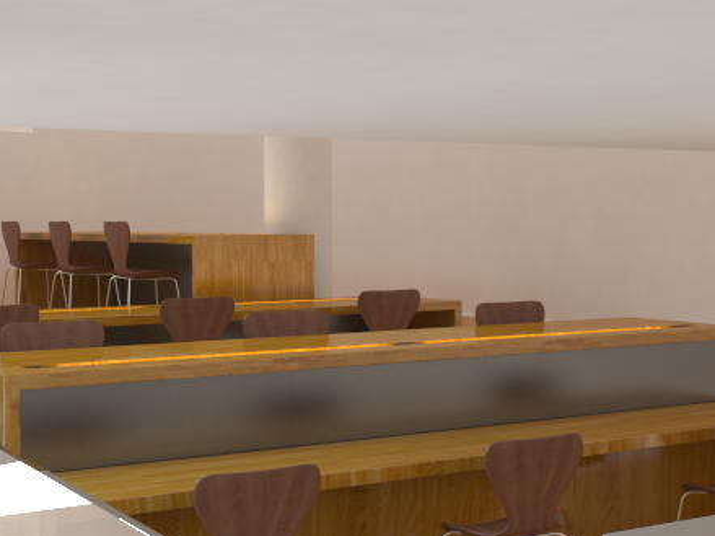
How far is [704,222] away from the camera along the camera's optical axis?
828 centimetres

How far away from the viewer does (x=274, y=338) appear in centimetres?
577

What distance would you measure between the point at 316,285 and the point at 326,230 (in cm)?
36

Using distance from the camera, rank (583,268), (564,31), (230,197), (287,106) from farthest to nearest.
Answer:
(230,197)
(583,268)
(287,106)
(564,31)

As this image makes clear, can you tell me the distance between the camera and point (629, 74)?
5.26 feet

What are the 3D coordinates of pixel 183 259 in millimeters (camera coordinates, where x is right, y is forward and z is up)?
(-1200, 10187, 58)

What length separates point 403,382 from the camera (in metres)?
5.25

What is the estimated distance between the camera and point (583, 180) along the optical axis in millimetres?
9220

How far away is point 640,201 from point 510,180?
1.35 m

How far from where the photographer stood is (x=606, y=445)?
505 centimetres

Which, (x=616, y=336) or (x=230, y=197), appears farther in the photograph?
(x=230, y=197)

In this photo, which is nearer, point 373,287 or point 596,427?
point 596,427

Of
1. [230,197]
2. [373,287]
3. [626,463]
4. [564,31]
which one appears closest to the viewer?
[564,31]

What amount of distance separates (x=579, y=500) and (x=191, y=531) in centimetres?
163

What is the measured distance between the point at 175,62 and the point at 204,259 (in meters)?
6.81

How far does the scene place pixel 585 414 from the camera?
5688 mm

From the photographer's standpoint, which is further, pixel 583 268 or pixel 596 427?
pixel 583 268

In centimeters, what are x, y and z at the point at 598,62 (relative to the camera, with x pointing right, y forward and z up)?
(25, 149, 21)

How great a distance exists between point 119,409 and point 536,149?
5.46 m

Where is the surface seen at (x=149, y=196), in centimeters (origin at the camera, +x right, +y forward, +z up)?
(-169, 1203, 59)

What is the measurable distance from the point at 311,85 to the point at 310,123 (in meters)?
0.69

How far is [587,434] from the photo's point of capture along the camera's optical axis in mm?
5188

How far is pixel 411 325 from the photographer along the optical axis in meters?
8.64
